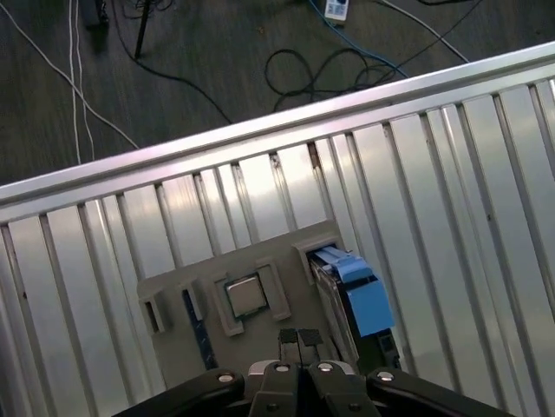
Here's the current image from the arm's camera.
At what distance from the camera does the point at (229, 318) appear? 0.328 m
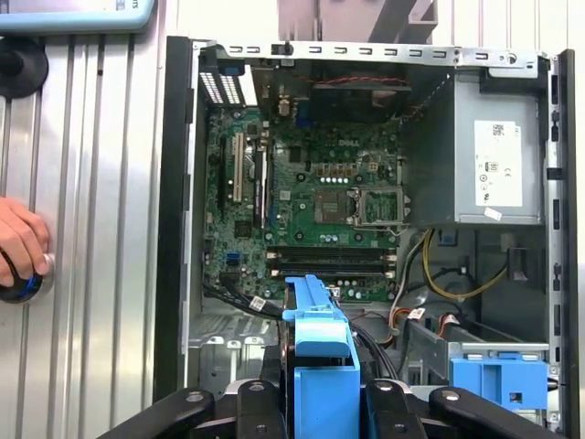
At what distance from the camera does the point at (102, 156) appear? 0.480 m
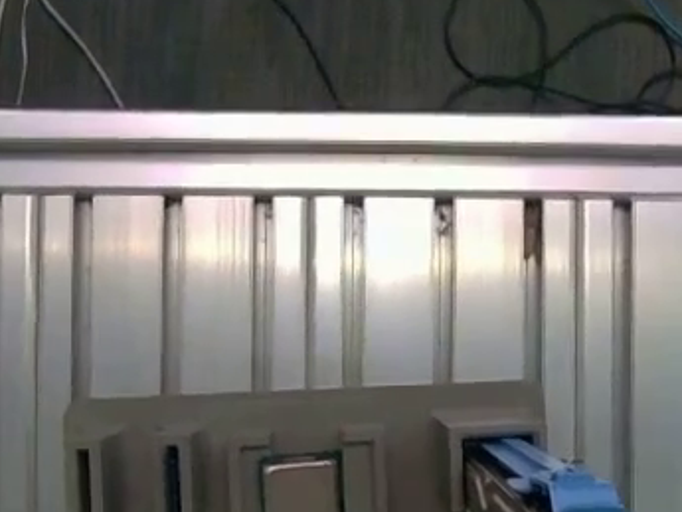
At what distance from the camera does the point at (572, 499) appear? 0.182 m
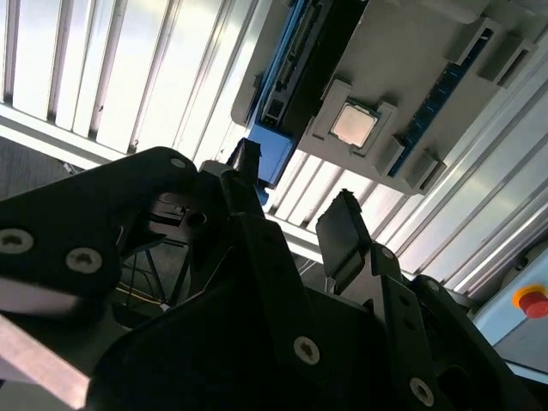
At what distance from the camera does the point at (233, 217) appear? 0.093 m
